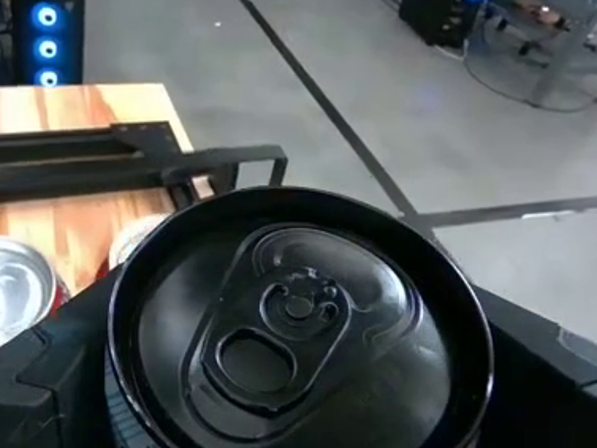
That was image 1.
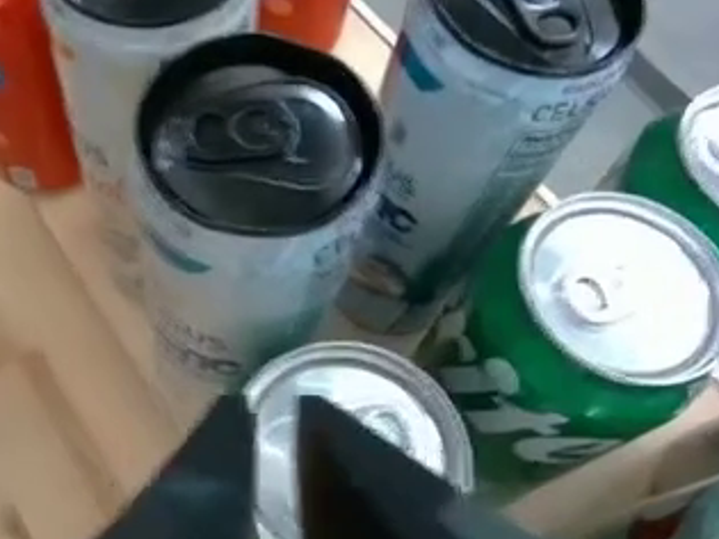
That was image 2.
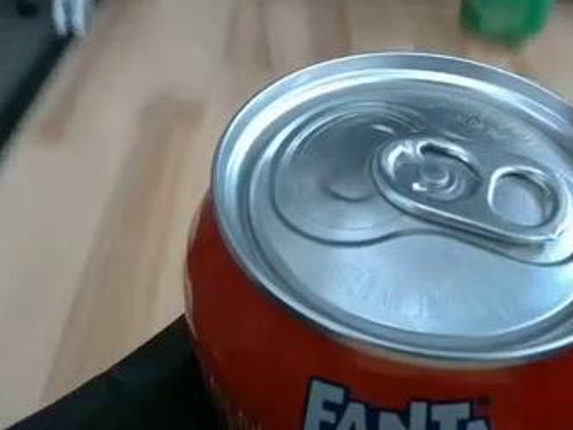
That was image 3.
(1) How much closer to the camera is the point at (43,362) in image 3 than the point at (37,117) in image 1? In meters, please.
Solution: 0.29m
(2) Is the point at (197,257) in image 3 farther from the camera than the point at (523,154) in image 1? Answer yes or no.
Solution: no
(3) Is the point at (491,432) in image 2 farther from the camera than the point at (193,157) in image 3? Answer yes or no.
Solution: no
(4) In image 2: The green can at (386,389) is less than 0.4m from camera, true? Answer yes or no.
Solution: yes
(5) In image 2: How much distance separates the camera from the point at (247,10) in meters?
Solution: 0.19m
